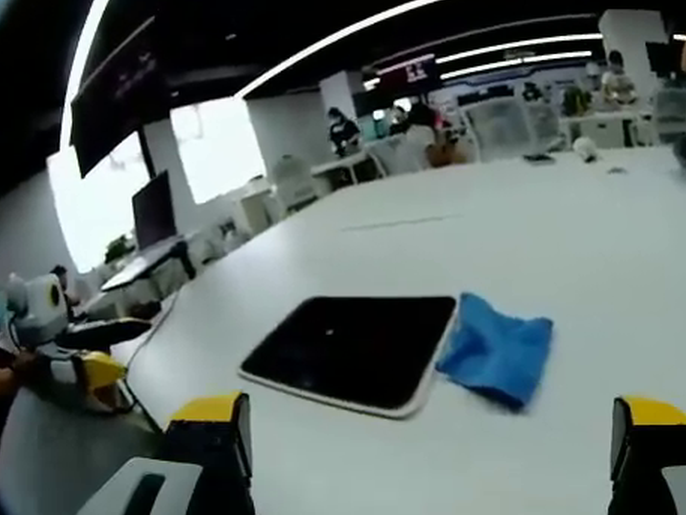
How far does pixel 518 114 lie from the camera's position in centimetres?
145.2

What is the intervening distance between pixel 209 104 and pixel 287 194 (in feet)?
9.847

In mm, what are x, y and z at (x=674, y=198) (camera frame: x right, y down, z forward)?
(566, -109, 316)

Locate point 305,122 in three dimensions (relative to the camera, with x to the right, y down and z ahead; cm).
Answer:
(-91.4, -286.3, 638.2)

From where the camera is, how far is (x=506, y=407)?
7.20 inches

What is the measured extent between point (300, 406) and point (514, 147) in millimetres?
1853

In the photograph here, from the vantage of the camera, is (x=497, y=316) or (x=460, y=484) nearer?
(x=460, y=484)

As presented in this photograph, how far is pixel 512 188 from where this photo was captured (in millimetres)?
647

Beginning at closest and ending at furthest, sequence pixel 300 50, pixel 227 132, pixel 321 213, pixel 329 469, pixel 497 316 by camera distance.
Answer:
pixel 329 469, pixel 497 316, pixel 321 213, pixel 300 50, pixel 227 132

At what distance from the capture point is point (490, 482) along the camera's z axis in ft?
0.455

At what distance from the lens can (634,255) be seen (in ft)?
0.832

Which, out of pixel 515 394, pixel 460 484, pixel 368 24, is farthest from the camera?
pixel 368 24

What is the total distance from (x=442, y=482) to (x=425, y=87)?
10.443 ft

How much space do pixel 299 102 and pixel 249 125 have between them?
1318 mm

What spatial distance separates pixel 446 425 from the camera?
0.193 meters

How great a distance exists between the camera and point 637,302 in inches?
7.74

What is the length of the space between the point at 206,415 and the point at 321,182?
418.9cm

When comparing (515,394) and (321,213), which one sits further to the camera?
(321,213)

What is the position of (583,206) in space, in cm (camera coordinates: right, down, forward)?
(40.8, -9.2, 42.8)

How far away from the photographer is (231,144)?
541.1 cm

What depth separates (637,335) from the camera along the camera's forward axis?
169 millimetres

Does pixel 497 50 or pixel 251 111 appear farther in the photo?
pixel 251 111

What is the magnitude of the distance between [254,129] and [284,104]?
93.4 cm
